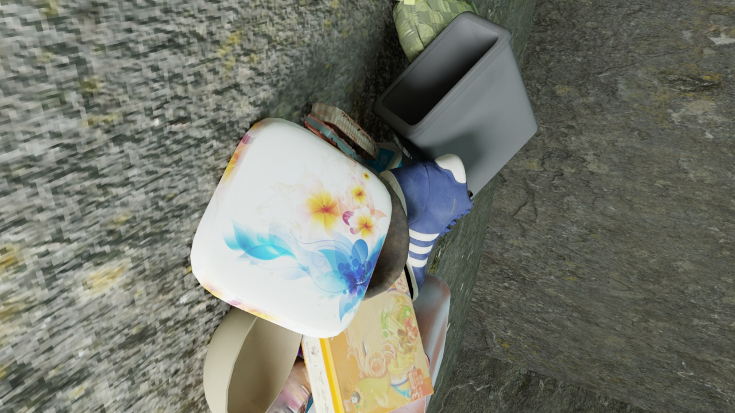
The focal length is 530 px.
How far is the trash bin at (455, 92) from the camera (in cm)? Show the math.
Edges: (509, 30), (404, 139)
Physical size parallel to the image plane ≈ 22.2 cm
Size in the image = √((509 - 404)² + (139 - 30)²) = 151 px
Distance = focal length × physical size / size in the image = 530 × 22.2 / 151 = 77.9 cm
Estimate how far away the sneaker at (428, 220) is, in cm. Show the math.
Edges: (383, 171), (415, 298)
Physical size parallel to the image plane ≈ 18.4 cm
Size in the image = √((415 - 383)² + (298 - 171)²) = 131 px
Distance = focal length × physical size / size in the image = 530 × 18.4 / 131 = 74.4 cm
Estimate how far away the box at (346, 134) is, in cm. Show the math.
Edges: (310, 111), (379, 151)
Physical size parallel to the image plane ≈ 10.1 cm
Size in the image = √((379 - 310)² + (151 - 111)²) = 80 px
Distance = focal length × physical size / size in the image = 530 × 10.1 / 80 = 66.9 cm
